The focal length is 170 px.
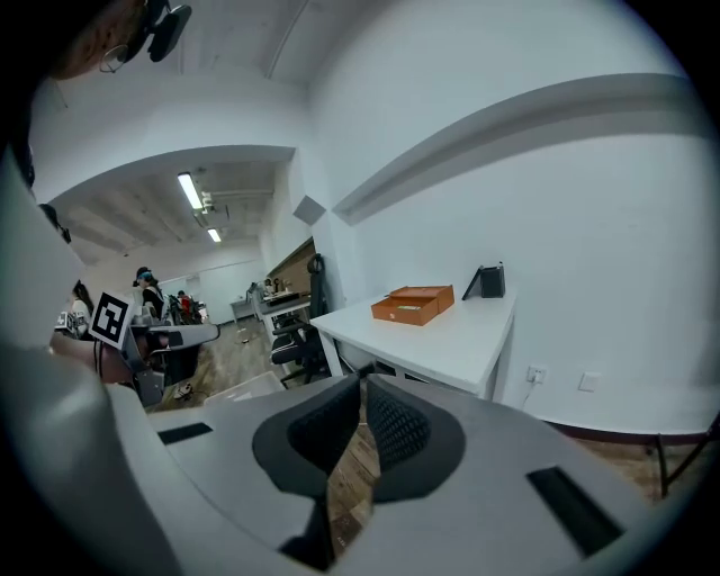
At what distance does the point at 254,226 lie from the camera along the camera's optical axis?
16.164 feet

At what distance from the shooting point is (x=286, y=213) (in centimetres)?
265.6

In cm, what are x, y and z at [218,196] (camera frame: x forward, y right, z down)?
(258.5, -284.8, -188.0)

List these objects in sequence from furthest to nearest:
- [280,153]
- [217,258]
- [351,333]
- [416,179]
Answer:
1. [217,258]
2. [280,153]
3. [416,179]
4. [351,333]

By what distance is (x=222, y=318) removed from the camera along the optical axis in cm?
445.1

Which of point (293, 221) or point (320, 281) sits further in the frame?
point (293, 221)

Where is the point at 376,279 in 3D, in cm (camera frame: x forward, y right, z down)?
(142.3, 13.5, -8.4)

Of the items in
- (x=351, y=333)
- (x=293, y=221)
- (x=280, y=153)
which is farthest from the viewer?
(x=293, y=221)

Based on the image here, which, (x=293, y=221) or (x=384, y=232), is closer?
(x=384, y=232)

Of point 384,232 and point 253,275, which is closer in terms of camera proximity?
point 384,232

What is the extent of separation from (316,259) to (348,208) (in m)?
0.569

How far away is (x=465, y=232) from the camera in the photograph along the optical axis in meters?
0.778

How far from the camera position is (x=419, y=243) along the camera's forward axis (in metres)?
1.020

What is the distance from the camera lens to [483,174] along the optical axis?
62.6 centimetres

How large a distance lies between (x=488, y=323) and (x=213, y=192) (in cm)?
428.1

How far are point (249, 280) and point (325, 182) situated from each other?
486.7 centimetres

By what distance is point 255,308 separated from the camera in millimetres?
4740

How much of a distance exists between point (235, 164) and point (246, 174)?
1.231 ft

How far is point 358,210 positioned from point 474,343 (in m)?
1.349

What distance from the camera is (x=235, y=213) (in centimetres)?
368.2

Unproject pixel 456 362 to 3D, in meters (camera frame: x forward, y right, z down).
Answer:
(0.337, 0.216, 0.165)

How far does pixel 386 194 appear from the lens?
1125 mm

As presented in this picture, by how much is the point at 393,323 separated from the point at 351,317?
0.853 ft
